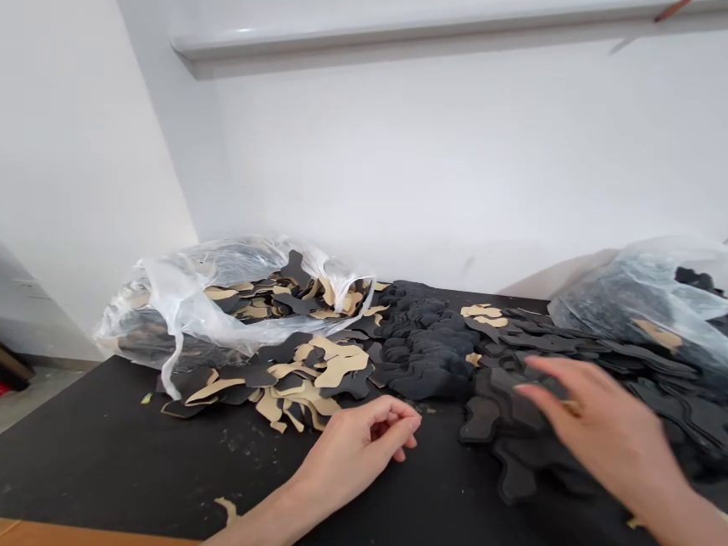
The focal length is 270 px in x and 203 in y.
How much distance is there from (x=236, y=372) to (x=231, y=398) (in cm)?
3.9

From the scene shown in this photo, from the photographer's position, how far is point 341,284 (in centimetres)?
46.8

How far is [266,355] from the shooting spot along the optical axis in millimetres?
385

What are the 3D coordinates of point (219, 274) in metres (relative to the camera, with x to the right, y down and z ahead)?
(-0.201, 0.004, 0.388)

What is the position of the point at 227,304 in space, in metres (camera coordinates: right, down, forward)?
(-0.189, 0.058, 0.383)

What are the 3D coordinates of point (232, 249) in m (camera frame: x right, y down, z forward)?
(-0.223, -0.052, 0.471)

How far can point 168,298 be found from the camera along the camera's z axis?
0.339 m

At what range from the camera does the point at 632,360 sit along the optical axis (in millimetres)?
354

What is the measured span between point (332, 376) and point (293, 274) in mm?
247

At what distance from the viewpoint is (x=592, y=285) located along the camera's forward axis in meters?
0.484

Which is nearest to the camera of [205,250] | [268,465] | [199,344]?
[268,465]

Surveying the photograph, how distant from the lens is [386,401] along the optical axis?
26.3 centimetres

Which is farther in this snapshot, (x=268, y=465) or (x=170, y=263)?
(x=170, y=263)

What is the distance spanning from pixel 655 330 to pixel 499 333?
0.745 feet

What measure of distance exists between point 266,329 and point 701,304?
2.188 feet

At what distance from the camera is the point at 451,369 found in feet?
1.198

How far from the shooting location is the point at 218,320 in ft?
1.111

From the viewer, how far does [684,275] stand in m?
0.443

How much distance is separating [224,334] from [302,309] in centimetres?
13.5

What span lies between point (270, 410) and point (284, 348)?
111 millimetres

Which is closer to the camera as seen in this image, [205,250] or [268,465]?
[268,465]

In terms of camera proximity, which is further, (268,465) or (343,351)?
(343,351)

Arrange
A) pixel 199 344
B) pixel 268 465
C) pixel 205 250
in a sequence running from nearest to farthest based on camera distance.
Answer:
pixel 268 465 < pixel 199 344 < pixel 205 250
